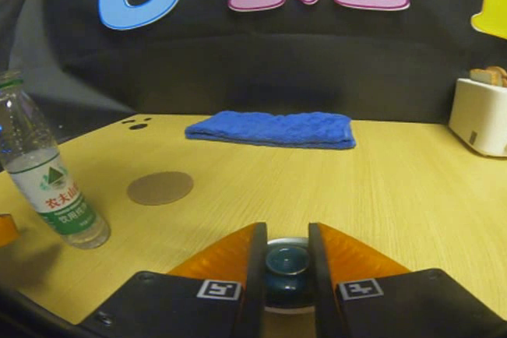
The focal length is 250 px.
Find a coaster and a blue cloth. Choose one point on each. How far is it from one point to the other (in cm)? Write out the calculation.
Coaster: pixel (160, 189), depth ≈ 33.3 cm
Blue cloth: pixel (270, 128), depth ≈ 54.6 cm
Offset across the image ≈ 19.0 cm
Depth offset = 54.6 - 33.3 = 21.3 cm
Distance = √(offset across the image² + depth offset²) = √(19.0² + 21.3²) = 28.5 cm
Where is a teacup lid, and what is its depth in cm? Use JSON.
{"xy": [287, 259], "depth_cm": 10.9}
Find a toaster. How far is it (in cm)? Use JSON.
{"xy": [493, 116], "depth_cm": 34.9}
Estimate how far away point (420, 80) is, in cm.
53.0
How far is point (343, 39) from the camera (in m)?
0.508
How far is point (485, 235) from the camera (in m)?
0.195
